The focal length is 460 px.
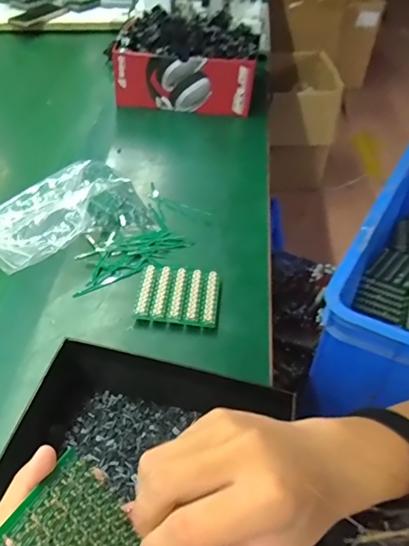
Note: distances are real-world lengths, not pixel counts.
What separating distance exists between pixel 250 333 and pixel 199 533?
1.028 feet

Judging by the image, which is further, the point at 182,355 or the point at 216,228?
the point at 216,228

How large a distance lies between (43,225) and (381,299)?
0.595 meters

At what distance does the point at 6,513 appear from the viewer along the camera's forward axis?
0.186m

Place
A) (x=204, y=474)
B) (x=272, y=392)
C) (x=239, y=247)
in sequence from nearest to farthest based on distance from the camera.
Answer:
(x=204, y=474)
(x=272, y=392)
(x=239, y=247)

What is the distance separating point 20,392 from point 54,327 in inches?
3.52

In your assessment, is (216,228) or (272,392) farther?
(216,228)

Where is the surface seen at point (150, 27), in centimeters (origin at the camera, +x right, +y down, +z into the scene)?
(-9.5, -40.0, 80.5)

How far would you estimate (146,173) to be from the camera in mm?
714

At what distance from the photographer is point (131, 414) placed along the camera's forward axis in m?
0.360

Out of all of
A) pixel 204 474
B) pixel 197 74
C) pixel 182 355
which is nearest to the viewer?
pixel 204 474

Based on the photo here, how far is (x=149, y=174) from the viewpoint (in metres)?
0.710

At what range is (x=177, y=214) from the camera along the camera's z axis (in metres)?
0.619

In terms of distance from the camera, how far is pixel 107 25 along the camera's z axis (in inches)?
46.14

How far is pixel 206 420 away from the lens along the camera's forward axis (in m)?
0.232

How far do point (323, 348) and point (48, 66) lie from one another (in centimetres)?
110.0

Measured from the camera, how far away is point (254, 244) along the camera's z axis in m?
0.589

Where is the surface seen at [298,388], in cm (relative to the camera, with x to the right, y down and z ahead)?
(17.5, 22.1, 86.7)

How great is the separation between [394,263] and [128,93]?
58.4cm

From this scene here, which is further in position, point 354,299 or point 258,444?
point 354,299

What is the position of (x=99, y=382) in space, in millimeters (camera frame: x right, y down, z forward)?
(-89, 93, 371)

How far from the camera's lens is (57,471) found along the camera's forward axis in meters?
0.217

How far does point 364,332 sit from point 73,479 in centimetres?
43.9
